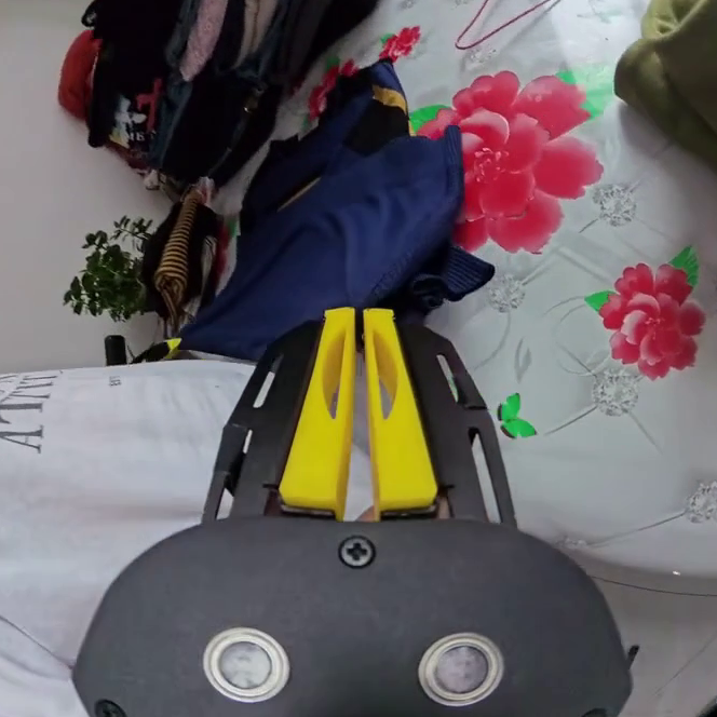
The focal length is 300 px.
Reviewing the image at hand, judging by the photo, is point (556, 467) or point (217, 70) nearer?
point (556, 467)

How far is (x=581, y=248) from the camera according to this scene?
0.180m

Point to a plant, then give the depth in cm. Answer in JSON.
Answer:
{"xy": [108, 273], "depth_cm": 79.0}

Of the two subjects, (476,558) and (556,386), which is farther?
(556,386)

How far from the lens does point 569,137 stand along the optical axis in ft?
0.550

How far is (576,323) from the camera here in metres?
0.189

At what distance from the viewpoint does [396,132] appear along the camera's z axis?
0.284 metres

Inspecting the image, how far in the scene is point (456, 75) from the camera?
23.0cm

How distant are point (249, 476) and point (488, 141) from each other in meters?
0.311

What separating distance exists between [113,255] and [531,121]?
1226 millimetres

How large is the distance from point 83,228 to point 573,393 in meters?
1.657

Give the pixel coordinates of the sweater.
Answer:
(355, 232)

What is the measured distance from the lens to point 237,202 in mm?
649

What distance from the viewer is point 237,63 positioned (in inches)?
15.15

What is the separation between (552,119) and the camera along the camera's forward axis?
0.570 ft

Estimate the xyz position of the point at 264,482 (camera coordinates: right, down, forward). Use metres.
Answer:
(-0.021, 0.029, 0.065)

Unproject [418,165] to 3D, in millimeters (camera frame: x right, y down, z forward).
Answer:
(62, -190, 260)

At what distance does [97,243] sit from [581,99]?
1.372m

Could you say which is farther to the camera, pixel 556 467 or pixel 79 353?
pixel 79 353
